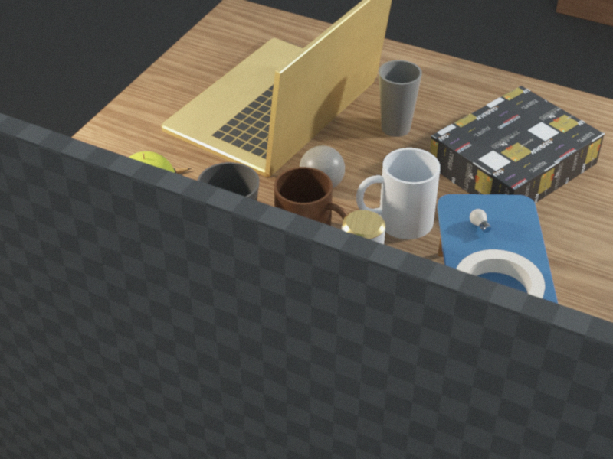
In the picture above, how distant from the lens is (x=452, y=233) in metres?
1.31

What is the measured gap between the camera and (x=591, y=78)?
2.84 m

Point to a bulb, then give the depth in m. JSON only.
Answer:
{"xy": [480, 220], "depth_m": 1.309}

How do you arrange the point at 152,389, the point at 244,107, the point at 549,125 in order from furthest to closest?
the point at 244,107
the point at 549,125
the point at 152,389

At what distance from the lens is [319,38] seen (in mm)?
1453

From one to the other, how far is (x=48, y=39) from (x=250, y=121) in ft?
5.09

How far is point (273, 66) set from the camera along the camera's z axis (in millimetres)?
1734

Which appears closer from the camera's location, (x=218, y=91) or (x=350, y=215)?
(x=350, y=215)

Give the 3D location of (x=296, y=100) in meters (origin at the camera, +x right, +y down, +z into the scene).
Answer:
(-0.014, -0.187, 1.483)

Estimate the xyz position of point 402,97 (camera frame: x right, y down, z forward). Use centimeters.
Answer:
(14.6, -20.0, 155.3)

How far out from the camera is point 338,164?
147.8cm

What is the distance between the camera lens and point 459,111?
1.66 metres

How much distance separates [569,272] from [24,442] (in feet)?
2.43

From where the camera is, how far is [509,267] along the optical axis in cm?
125.1

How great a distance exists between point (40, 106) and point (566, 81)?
143.1 cm

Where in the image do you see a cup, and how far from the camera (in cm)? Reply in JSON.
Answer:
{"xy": [398, 96], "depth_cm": 155.1}

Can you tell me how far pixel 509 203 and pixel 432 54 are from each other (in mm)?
508

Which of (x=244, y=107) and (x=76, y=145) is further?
(x=244, y=107)

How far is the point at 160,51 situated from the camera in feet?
9.61
